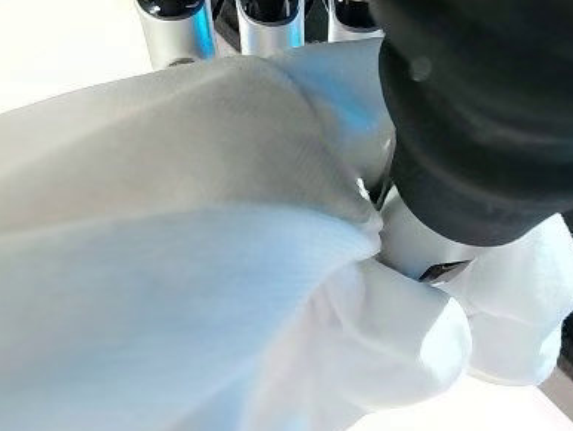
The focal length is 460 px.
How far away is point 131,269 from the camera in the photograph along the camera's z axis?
0.08 meters

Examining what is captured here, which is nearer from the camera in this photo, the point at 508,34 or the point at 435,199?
the point at 508,34

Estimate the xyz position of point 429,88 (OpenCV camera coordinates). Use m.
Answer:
(0.021, -0.018, 0.066)

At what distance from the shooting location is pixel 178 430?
90 mm

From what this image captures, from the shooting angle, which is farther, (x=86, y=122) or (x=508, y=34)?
(x=86, y=122)

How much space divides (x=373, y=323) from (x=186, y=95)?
60 millimetres

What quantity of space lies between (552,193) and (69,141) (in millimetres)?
84

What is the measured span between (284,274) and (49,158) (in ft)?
0.16

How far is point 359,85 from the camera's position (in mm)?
100

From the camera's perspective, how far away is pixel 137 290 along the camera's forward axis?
3.17 inches

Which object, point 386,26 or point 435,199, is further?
point 435,199

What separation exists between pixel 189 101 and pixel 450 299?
6.8 centimetres

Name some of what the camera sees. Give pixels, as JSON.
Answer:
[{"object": "cloth", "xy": [116, 280]}]

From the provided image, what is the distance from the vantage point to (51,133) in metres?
0.09

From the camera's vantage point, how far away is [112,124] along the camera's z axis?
9.1 centimetres

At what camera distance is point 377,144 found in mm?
99

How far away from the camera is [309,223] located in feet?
0.29

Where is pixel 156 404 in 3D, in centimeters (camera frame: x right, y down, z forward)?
(-2.3, 3.4, 8.4)
